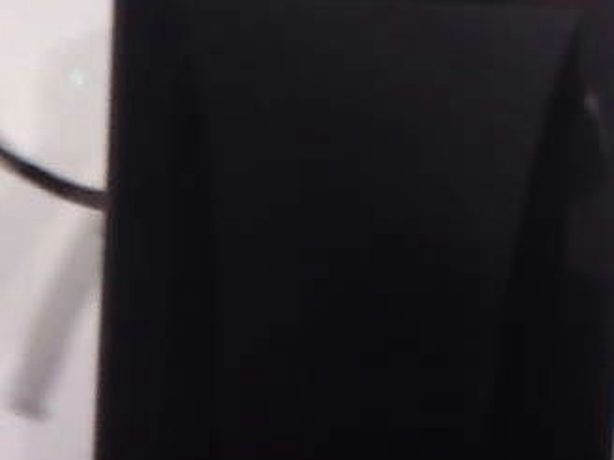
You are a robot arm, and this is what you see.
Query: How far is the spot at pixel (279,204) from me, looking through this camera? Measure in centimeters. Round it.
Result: It's roughly 8 centimeters from the lens.
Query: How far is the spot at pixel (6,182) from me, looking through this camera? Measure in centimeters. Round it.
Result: It's roughly 14 centimeters from the lens.
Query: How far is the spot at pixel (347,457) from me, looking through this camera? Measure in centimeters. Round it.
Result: It's roughly 9 centimeters from the lens.
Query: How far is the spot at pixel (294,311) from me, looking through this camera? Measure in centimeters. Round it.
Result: It's roughly 8 centimeters from the lens.
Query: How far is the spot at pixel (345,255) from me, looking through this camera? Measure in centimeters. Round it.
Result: It's roughly 8 centimeters from the lens.
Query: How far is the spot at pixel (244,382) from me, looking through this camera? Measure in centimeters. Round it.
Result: It's roughly 9 centimeters from the lens.
